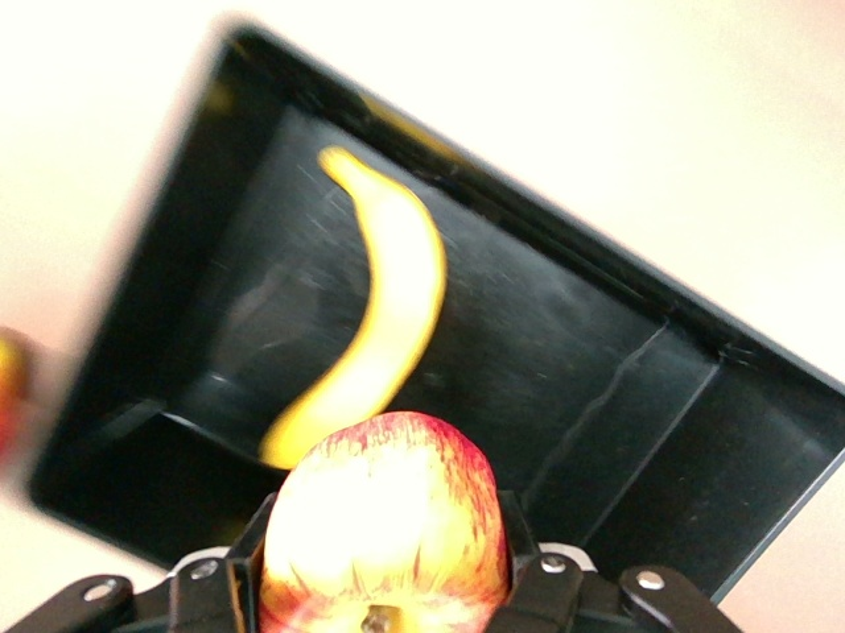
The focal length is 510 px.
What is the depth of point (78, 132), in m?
0.29
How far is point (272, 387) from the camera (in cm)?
33.2
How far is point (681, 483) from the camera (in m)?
0.31
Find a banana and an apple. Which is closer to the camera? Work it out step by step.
Banana: pixel (405, 253), depth ≈ 27.9 cm
Apple: pixel (386, 540), depth ≈ 11.1 cm
Comparison: 11.1 < 27.9
Answer: apple
